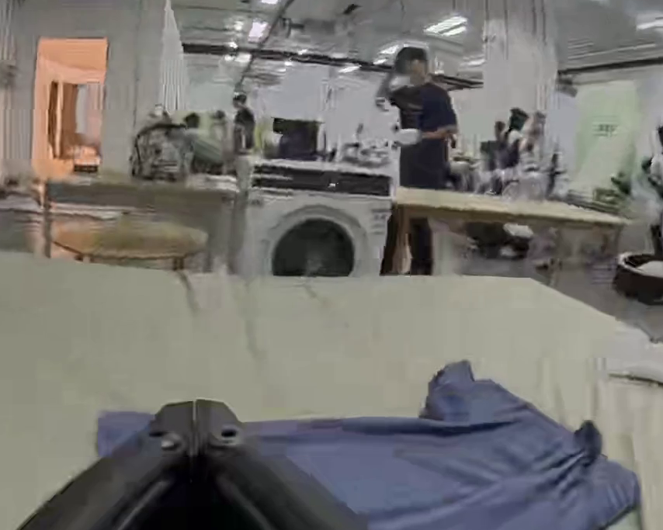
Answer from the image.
**what's the gap in depth from point 102,364 to point 552,154
Answer in feet.**
20.3 ft

**From point 552,154, how far is point 508,185 in feet?**
9.7 ft

**distance camera point 508,185
Answer in feet.**
15.1 ft

**State how much farther from the camera point 107,33 is than point 339,198. Answer in feet.**
11.5 ft

**Between point 307,469 and point 107,33, what's the distance in feet?**
22.2 ft

